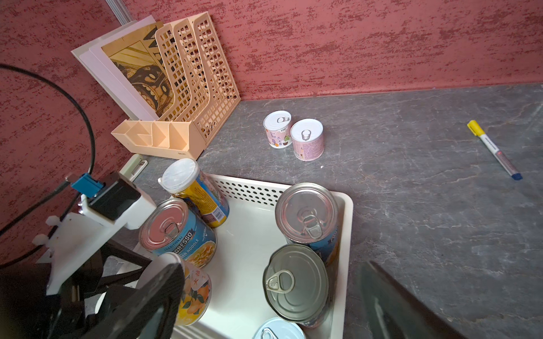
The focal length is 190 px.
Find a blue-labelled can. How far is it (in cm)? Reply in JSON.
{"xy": [174, 231], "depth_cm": 30.0}
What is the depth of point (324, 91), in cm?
65.1
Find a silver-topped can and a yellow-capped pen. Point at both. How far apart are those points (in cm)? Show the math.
Silver-topped can: at (306, 207), depth ~ 26.7 cm
Yellow-capped pen: at (474, 126), depth ~ 39.3 cm
Gap across the image ~ 39.5 cm
Depth gap = 39.3 - 26.7 = 12.6 cm
Straight-line distance = sqrt(gap across the image**2 + depth gap**2) = sqrt(39.5**2 + 12.6**2) = 41.5 cm
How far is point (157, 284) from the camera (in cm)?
7.8
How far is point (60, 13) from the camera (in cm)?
53.9
